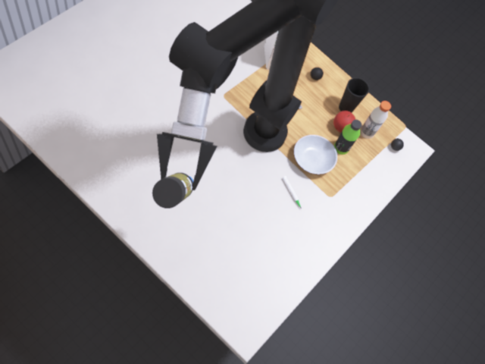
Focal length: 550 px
The bottle at (375, 120) to the bowl at (315, 154), how far (feet)? Number only.
Answer: 0.7
how far is it the cup at (351, 99) to pixel (54, 293)
Measure in feet. Number only.
Answer: 4.0
How much distance separates the camera from pixel (201, 171) (feet)? Number only.
Answer: 3.8
At what distance from the camera does the cup at (351, 99) appear (feet)? Number only.
Answer: 5.4
Give me the range from the camera to the bowl at (315, 154). Measure in feet. Number only.
Answer: 5.4
depth of pixel (431, 160)
Measure in feet. Number only.
Answer: 8.1
Can you tell how far the bottle at (375, 120) is from the camera (feet)? Number only.
Answer: 5.3
